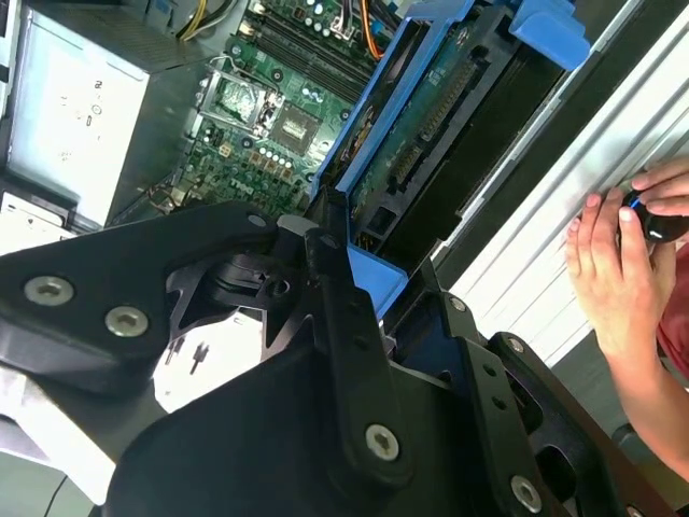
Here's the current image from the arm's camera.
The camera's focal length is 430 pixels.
[request] the spot at pixel (618, 101) or the disk at (432, 120) nearer to camera
[reply] the disk at (432, 120)
[request] the spot at pixel (16, 139) or the spot at pixel (605, 164) nearer to camera
[reply] the spot at pixel (16, 139)
[request] the spot at pixel (616, 84) or the spot at pixel (454, 217) nearer to camera
[reply] the spot at pixel (454, 217)
[request] the spot at pixel (286, 451) or the spot at pixel (500, 214) nearer to camera
[reply] the spot at pixel (286, 451)
